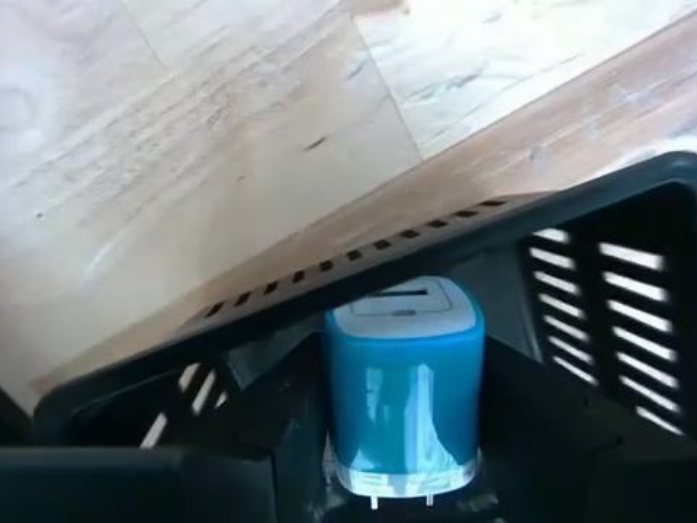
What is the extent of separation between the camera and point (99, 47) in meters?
0.101

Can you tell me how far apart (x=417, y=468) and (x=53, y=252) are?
0.097 meters

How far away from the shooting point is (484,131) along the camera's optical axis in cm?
11.8

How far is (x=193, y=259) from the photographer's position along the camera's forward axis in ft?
0.387

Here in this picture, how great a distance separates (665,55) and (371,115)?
0.253 ft

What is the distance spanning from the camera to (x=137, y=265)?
116 mm

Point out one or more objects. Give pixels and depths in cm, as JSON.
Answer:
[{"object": "blue block", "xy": [401, 374], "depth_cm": 7.8}]

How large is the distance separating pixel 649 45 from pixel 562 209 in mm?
82

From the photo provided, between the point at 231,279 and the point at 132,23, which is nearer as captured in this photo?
the point at 132,23

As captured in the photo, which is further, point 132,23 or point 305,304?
point 132,23

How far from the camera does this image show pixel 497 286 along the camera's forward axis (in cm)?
12.7

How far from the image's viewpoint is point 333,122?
112mm

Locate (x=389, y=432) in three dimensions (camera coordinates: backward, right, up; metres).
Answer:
(-0.081, 0.007, -0.029)

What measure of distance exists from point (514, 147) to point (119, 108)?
0.312 feet

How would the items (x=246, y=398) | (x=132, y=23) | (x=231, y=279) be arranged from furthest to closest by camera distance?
(x=231, y=279) → (x=132, y=23) → (x=246, y=398)

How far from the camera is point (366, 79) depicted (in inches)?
4.34

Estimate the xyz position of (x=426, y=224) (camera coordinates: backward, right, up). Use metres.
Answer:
(-0.111, 0.018, 0.009)

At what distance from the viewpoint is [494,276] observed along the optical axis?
4.99 inches
